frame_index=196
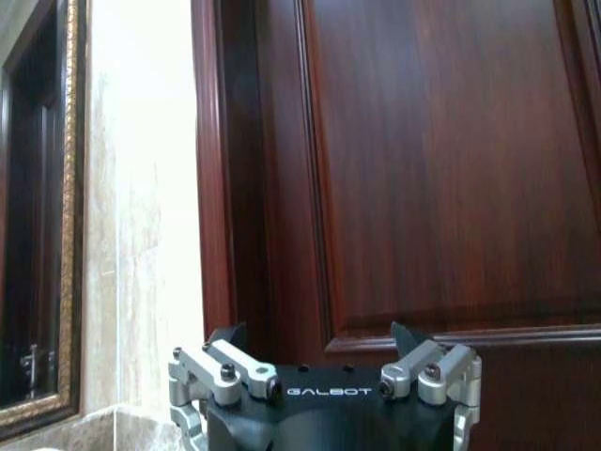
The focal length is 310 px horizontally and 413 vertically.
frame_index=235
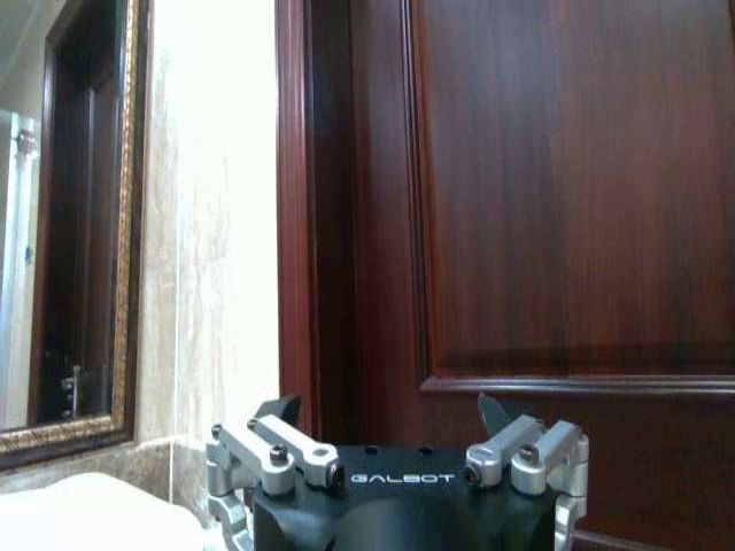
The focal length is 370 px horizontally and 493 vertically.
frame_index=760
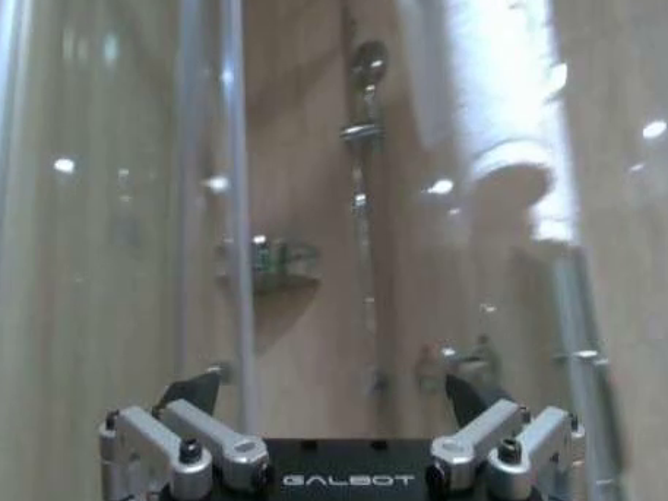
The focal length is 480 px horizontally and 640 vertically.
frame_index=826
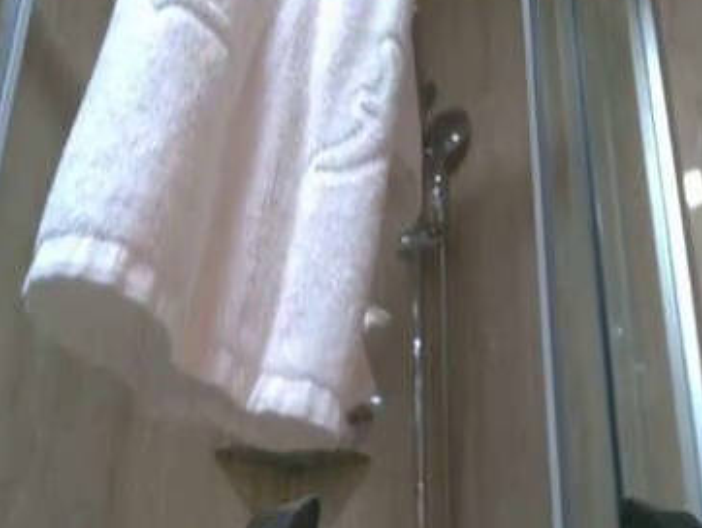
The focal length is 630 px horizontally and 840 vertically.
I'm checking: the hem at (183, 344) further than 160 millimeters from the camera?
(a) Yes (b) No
(a)
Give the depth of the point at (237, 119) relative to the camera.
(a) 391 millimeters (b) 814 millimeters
(a)
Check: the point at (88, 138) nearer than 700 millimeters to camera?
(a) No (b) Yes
(b)
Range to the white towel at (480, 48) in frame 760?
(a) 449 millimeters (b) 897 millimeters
(a)
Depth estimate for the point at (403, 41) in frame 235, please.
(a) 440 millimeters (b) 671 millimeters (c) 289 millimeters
(b)
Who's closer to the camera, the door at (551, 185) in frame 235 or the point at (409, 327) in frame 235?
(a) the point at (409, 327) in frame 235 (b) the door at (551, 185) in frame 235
(b)
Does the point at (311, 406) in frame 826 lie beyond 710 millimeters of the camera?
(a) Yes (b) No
(b)
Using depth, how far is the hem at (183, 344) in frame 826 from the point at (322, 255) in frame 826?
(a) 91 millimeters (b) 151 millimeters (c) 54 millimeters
(a)
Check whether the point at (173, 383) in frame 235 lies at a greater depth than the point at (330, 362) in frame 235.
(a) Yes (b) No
(a)
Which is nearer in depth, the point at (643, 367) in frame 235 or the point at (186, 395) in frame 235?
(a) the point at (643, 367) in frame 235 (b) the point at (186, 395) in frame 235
(a)
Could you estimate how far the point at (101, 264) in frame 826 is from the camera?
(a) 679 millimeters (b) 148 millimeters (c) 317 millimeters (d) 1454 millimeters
(c)
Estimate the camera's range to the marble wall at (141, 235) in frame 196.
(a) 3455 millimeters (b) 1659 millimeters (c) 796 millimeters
(c)
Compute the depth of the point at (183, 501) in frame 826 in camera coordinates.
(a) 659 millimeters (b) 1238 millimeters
(b)
